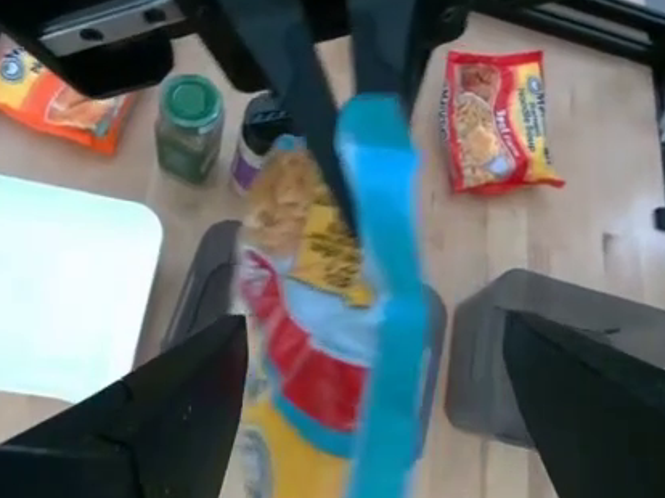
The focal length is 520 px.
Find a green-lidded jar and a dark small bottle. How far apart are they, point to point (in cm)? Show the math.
Green-lidded jar: pixel (188, 126), depth ~ 36.6 cm
Dark small bottle: pixel (264, 126), depth ~ 37.6 cm
Difference across the image ~ 5.2 cm
Depth difference = 37.6 - 36.6 = 1.0 cm
Distance = sqrt(difference across the image**2 + depth difference**2) = sqrt(5.2**2 + 1.0**2) = 5.3 cm
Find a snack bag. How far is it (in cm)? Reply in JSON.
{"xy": [344, 272], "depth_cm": 12.2}
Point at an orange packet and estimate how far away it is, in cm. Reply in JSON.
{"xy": [47, 92], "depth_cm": 42.7}
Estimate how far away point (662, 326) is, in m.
0.48
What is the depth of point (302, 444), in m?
0.12
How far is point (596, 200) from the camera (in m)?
0.57
